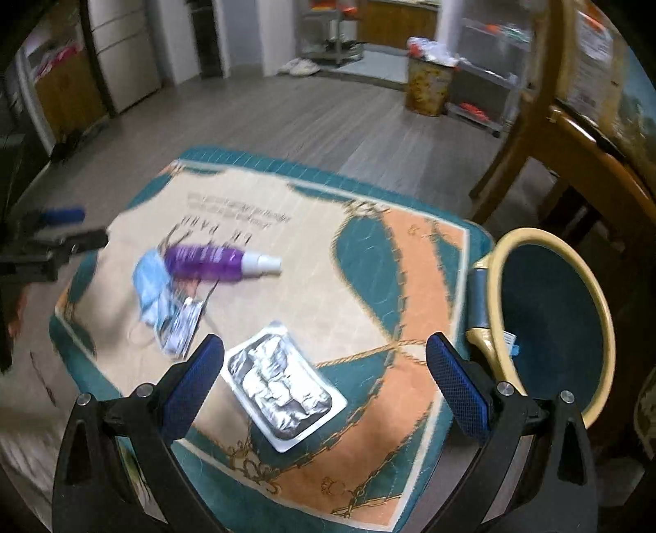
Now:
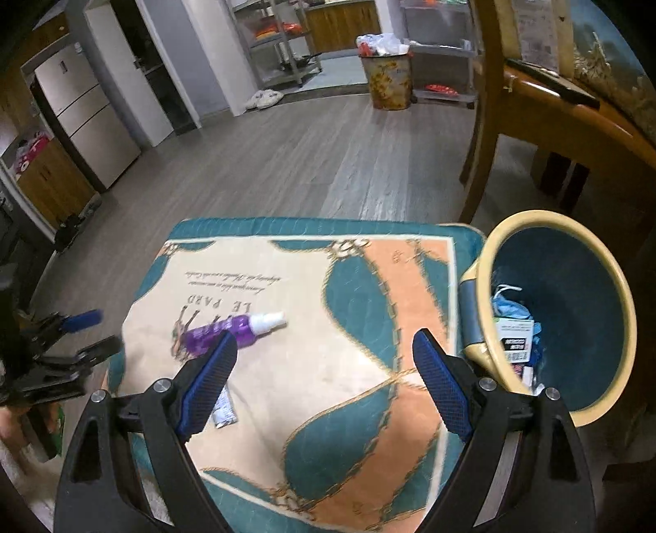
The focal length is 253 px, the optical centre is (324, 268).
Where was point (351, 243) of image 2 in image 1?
[371, 205]
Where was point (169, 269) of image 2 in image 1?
[169, 187]
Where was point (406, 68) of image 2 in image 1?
[448, 80]
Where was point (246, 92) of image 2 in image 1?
[283, 56]
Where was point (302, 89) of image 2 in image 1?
[339, 70]
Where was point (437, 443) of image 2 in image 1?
[425, 424]
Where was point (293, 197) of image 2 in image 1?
[305, 162]
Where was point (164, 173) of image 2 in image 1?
[180, 110]
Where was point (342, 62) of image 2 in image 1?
[384, 57]
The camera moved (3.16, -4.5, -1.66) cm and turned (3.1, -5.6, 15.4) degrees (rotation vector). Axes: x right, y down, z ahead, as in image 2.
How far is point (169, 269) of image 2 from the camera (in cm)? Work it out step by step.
Match in image 1: (169, 187)
Lens distortion: too large to triangulate
Depth ~ 37.4 cm
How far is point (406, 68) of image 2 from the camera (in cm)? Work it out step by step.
Match in image 1: (448, 80)
Lens distortion: too large to triangulate
Depth ~ 82.3 cm
